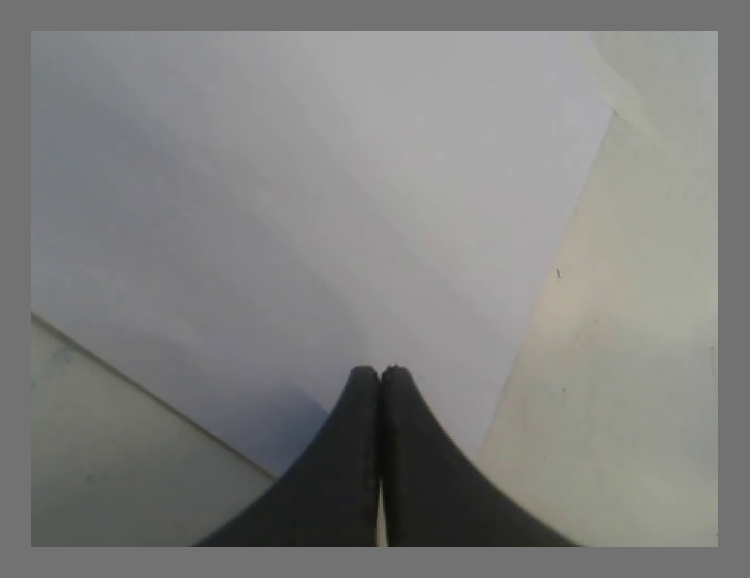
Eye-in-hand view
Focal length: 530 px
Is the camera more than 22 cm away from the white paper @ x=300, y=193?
no
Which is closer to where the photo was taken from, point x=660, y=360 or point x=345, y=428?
point x=345, y=428
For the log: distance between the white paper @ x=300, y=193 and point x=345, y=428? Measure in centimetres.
about 8.3 cm
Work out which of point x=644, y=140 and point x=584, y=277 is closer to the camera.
point x=584, y=277
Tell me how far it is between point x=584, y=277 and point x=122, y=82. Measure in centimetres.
about 17.7 cm
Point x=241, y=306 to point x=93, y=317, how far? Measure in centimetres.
about 3.3 cm
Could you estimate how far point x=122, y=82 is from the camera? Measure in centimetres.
about 13.4 cm
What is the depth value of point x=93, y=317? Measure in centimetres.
about 11.8 cm
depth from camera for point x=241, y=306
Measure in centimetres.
about 13.7 cm
